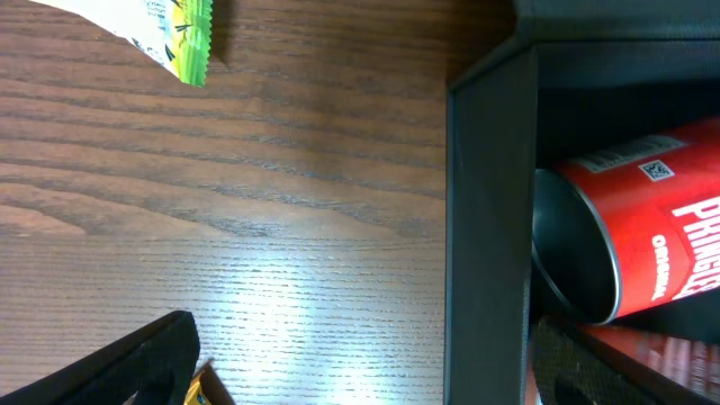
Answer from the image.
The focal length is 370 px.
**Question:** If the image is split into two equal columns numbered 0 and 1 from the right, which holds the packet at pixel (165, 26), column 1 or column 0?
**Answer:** column 1

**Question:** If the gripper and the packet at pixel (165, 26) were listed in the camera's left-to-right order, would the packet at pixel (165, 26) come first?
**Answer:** yes

